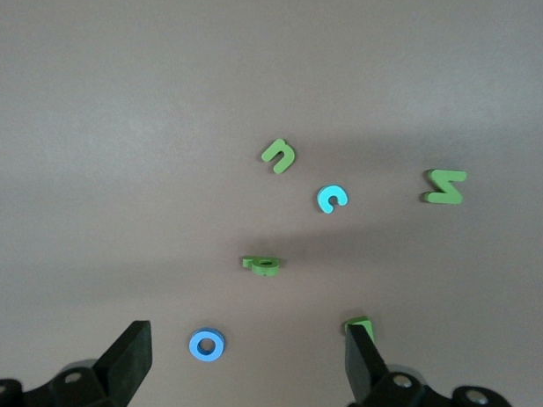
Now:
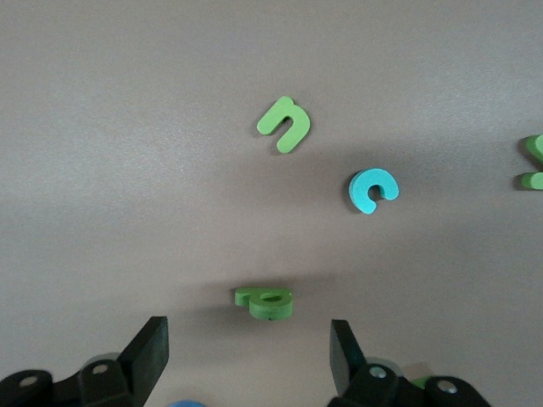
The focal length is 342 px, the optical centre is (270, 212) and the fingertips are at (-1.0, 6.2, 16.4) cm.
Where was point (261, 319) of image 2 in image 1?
[259, 275]
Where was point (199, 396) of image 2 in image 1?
[215, 325]
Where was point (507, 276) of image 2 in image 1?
[413, 255]
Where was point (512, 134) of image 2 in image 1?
[420, 167]
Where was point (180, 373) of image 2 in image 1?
[204, 309]
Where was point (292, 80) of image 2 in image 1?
[285, 127]
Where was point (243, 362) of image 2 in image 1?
[245, 303]
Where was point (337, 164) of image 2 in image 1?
[311, 181]
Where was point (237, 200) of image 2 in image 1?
[246, 201]
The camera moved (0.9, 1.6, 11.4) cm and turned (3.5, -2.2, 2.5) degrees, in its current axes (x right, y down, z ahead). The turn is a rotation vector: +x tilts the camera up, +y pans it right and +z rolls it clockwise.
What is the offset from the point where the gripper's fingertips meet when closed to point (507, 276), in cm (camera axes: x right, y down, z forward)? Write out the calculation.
Match in image 1: (413, 255)
Lens distortion: small
With the camera's turn undone = (413, 255) rotated by (-3.5, 2.2, -2.5) degrees = (432, 271)
Shift in x = 432 - 507 = -75 px
Pixels from centre = 432 - 270 = 162 px
Depth = (focal length * move right - pixels from centre * move ahead) / shift = (342 * 0.9 - 162 * 11.4) / (-75) = (307.8 - 1846.8) / (-75) = -1539 / (-75) = 20.5 cm
Right of the camera ~ 14.4 cm
Down from the camera ~ 3.9 cm
Offset = (right, down, depth) - fingertips = (14.4, 3.9, 20.5) - (-1.0, 6.2, 16.4) = (15.4, -2.3, 4.1) cm
Between the fingers? no
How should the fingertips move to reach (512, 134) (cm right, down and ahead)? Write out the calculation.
Match in image 1: (420, 167)
Lens distortion: small
With the camera's turn undone = (420, 167) rotated by (-3.5, 2.2, -2.5) degrees = (433, 181)
Shift in x = 433 - 512 = -79 px
Pixels from centre = 433 - 270 = 163 px
Depth = (focal length * move right - pixels from centre * move ahead) / shift = (342 * 0.9 - 163 * 11.4) / (-79) = (307.8 - 1858.2) / (-79) = -1550.4 / (-79) = 19.6 cm
Right of the camera ~ 14.1 cm
Down from the camera ~ -4.5 cm
Offset = (right, down, depth) - fingertips = (14.1, -4.5, 19.6) - (-1.0, 6.2, 16.4) = (15.1, -10.7, 3.2) cm
Between the fingers? no
